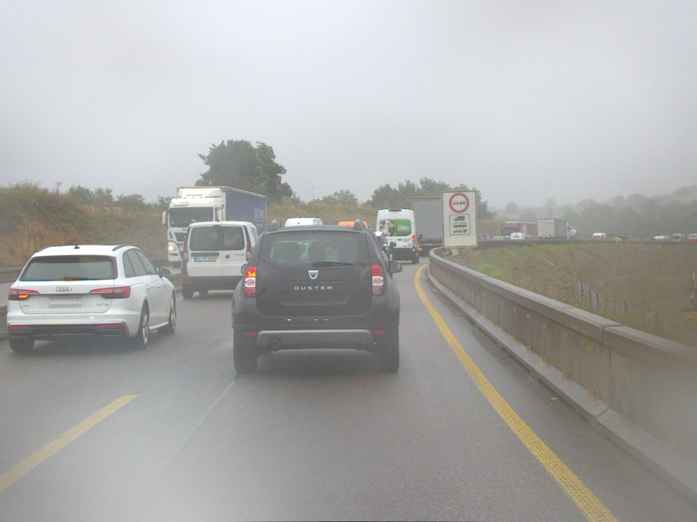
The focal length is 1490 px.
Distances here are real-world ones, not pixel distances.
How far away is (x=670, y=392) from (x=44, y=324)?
1122 cm

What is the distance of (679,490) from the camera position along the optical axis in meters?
8.56

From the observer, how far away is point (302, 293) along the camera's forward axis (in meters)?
15.4

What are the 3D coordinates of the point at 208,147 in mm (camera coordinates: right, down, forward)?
(-1440, -1159, 15342)

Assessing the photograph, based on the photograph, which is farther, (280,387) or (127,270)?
(127,270)

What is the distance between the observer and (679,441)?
28.5 feet

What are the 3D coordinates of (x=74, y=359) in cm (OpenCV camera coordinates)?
(-346, 123, 1881)

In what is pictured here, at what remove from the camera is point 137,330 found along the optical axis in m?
19.0

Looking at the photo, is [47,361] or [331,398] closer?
[331,398]

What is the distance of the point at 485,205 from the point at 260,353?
37.9 metres

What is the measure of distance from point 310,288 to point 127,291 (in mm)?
4385

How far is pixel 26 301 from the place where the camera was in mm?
18895

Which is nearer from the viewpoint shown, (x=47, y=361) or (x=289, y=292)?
(x=289, y=292)

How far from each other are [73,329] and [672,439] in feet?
37.0

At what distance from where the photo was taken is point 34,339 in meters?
18.8

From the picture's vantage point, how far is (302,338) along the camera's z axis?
606 inches

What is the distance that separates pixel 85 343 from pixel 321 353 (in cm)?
456

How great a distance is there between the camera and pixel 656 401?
31.2 ft

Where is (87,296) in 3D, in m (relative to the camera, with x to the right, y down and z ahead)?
(-3.30, 0.44, 18.87)

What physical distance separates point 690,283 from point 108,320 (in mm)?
11339

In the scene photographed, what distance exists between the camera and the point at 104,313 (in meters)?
18.9
